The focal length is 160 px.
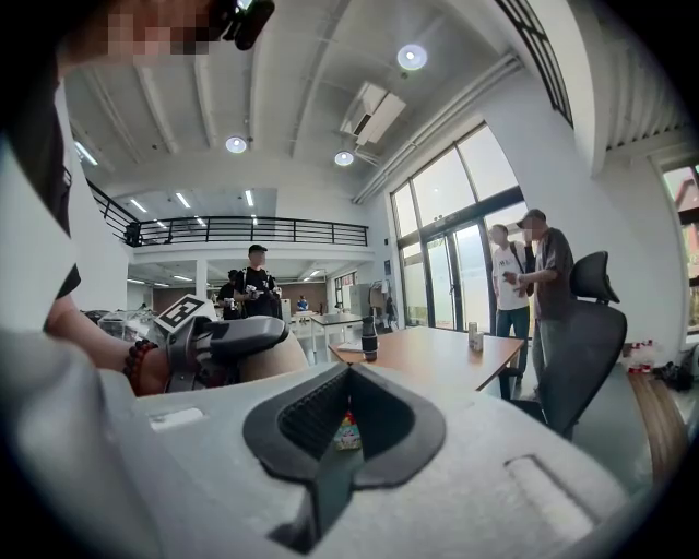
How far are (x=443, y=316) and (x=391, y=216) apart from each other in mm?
3283

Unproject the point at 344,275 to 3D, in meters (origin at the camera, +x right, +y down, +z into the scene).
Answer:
(-0.317, -0.218, 7.351)

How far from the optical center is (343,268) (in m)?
7.28

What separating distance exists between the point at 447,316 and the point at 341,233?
4050mm

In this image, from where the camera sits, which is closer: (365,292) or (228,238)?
(228,238)

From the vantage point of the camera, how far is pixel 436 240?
12.115ft

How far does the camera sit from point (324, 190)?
5.39m

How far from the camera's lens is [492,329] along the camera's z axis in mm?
2471

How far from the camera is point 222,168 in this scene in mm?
3966

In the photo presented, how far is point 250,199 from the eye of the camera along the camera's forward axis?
5565mm

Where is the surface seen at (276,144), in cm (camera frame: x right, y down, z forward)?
(-238.4, -433.9, 412.6)

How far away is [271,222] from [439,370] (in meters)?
5.42

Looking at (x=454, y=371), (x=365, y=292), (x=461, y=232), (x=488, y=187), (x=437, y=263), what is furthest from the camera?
(x=365, y=292)

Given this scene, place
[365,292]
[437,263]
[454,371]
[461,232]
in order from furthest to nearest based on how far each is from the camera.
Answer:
[365,292] → [437,263] → [461,232] → [454,371]

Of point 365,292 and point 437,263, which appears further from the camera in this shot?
point 365,292

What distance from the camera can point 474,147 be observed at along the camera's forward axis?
243.2 centimetres

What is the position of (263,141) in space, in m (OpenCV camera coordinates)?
(-2.729, -4.329, 3.869)

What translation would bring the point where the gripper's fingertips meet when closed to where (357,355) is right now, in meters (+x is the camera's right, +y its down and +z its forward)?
(0.044, 0.407, 0.857)

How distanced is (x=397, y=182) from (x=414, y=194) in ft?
2.37

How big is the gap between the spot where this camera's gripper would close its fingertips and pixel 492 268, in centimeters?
353.3

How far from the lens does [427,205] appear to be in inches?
152.14

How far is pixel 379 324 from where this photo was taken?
493.6 cm

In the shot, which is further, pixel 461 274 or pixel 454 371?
pixel 461 274

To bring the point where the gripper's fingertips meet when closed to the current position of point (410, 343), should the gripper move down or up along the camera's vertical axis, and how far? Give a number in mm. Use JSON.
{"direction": "down", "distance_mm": 400}

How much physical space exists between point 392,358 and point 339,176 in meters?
6.47

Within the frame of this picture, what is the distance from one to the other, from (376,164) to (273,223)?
3.66 metres

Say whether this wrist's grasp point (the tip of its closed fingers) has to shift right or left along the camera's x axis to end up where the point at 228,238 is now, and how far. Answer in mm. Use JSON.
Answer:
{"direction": "left", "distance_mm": 3618}
